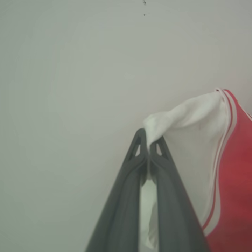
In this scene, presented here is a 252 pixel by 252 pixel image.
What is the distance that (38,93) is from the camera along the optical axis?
27.4 centimetres

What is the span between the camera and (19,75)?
0.862ft

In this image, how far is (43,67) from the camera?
26.3 centimetres

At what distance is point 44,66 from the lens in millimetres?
263
